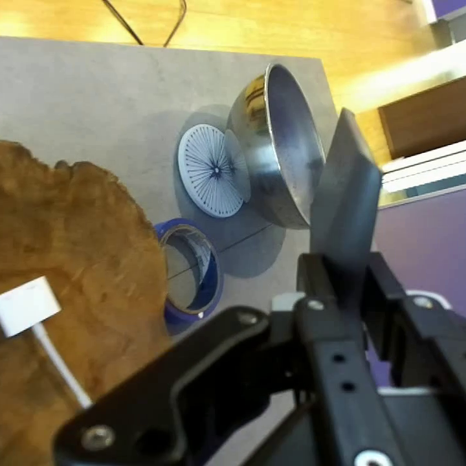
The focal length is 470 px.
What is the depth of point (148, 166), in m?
0.432
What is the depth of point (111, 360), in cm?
34.5
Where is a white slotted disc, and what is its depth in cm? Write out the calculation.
Pixel: (206, 166)
Edge pixels: (192, 127), (222, 217)
Span in the image = √((222 - 192)² + (217 - 127)²) = 95 px
True span ≈ 10.0 cm
Depth = focal length × true span / span in the image = 470 × 10.0 / 95 = 49.5 cm
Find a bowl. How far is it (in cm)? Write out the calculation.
Pixel: (281, 183)
Edge pixels: (256, 77), (293, 228)
Span in the image = √((293 - 256)² + (228 - 77)²) = 155 px
True span ≈ 16.1 cm
Depth = focal length × true span / span in the image = 470 × 16.1 / 155 = 48.8 cm
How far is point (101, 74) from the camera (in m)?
0.409
